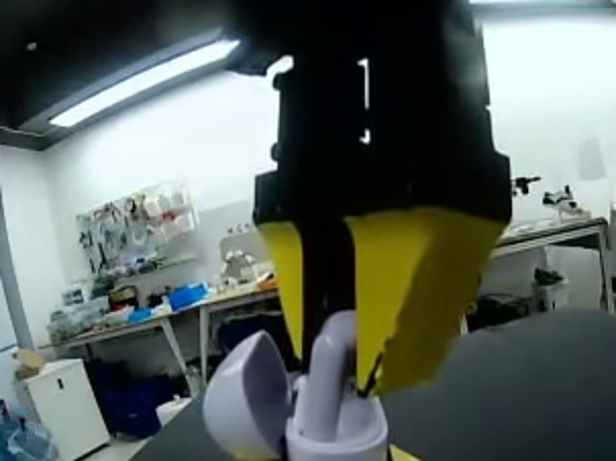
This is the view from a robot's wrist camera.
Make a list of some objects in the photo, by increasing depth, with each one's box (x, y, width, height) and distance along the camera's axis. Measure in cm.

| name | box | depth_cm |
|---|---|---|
| cardboard box | [14, 349, 31, 30] | 216.4 |
| blue storage bin | [167, 284, 41, 26] | 279.3 |

